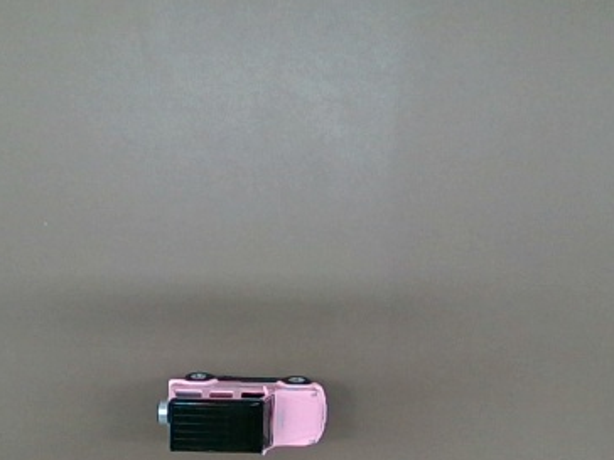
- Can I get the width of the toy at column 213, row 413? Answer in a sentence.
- The breadth of the toy at column 213, row 413 is about 5.8 cm.
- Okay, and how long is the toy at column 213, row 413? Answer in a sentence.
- Measured end to end, the toy at column 213, row 413 is approximately 12.7 cm.
